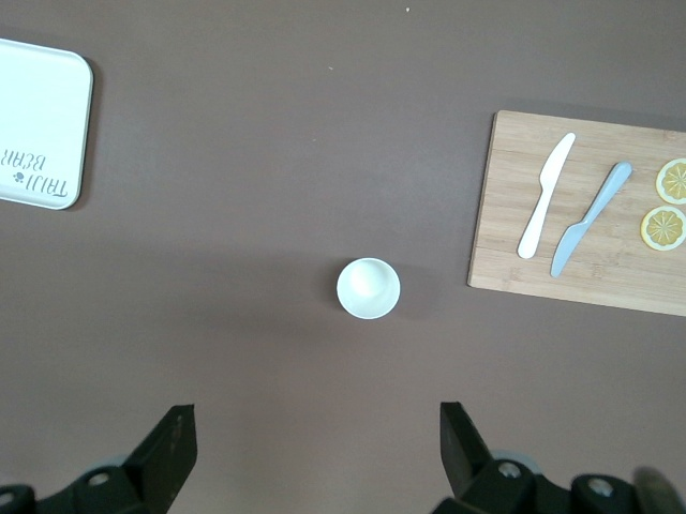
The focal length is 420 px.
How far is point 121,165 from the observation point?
1.934 ft

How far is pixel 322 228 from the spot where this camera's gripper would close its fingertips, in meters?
0.431

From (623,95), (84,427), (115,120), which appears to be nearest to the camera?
(623,95)

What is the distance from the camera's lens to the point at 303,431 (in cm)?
61.0

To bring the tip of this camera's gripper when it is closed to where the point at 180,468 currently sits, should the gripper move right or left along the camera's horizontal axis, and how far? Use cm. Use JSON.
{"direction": "left", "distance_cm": 4.4}

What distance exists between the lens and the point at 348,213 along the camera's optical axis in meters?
0.578

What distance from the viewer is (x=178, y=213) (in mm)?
591

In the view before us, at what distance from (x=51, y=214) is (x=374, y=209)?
471mm

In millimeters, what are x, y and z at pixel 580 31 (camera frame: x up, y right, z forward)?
(298, 308, 538)

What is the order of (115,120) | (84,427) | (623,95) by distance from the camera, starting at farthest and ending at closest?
(84,427) → (115,120) → (623,95)

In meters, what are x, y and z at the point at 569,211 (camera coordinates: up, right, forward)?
(0.063, 0.298, 0.548)

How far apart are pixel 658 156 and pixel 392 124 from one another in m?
0.350

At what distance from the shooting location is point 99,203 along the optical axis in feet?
1.957

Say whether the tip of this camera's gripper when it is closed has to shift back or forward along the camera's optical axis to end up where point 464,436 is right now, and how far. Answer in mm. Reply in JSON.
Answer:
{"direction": "back", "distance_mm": 41}

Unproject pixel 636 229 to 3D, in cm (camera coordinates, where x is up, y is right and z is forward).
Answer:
(3.9, 38.7, 54.7)

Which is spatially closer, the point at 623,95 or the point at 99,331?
the point at 623,95

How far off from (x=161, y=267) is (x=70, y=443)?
1.040ft

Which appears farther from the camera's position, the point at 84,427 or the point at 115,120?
the point at 84,427

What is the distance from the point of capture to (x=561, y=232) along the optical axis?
0.552 m

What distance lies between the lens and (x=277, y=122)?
571 mm

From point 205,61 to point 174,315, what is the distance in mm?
362

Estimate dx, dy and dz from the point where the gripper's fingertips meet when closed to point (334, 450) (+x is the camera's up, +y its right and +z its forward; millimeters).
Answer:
(-223, -5, 446)

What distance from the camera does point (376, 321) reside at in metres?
0.589

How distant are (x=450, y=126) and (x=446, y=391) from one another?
37.0cm

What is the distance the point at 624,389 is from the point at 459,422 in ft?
1.925

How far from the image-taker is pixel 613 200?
54.5 centimetres
